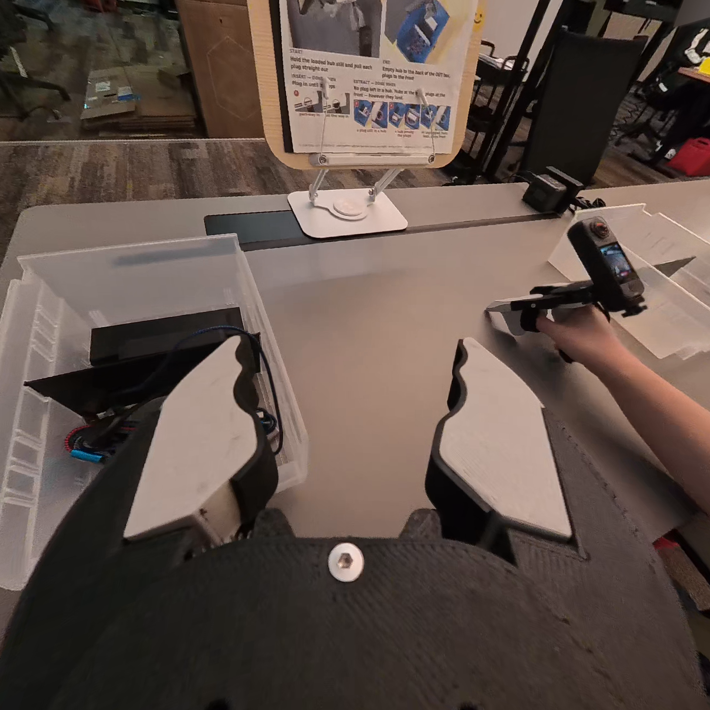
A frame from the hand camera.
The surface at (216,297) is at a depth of 16.6 inches.
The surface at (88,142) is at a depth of 81.5 inches.
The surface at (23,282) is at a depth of 11.5 inches.
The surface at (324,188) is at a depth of 83.4 inches.
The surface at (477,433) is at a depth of 3.1 inches.
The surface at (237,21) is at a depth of 74.5 inches.
